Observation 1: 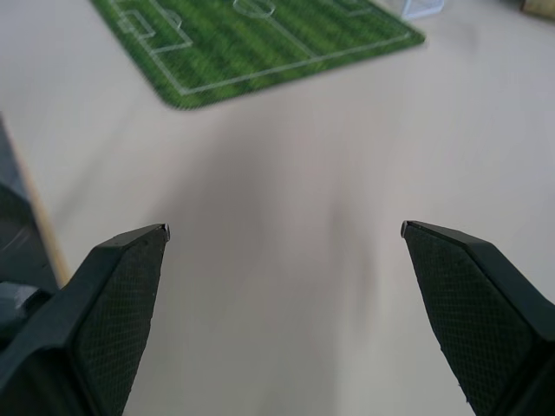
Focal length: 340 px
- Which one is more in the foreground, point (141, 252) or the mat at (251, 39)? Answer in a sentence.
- Point (141, 252) is closer.
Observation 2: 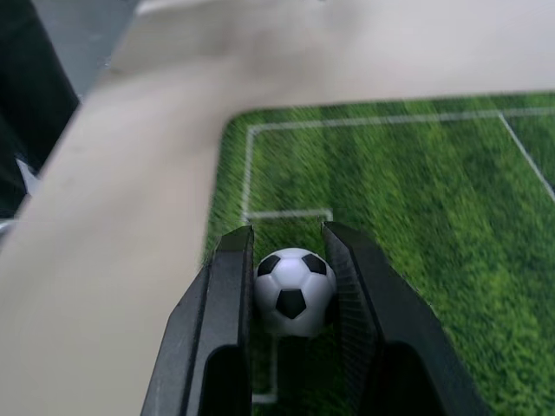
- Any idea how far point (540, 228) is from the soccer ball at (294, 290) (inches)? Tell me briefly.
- About 3.3 inches apart.
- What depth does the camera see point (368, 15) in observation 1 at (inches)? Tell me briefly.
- Roughly 12.6 inches from the viewpoint.
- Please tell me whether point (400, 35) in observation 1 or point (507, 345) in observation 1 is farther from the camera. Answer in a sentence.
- The farther one is point (400, 35) in observation 1.
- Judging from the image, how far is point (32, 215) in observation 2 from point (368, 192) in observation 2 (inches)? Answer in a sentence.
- I'd say 5.0 inches.
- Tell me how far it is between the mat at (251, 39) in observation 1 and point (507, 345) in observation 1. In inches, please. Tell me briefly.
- ~10.2 inches
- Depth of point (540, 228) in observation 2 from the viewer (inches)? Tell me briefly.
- Depth: 4.2 inches.
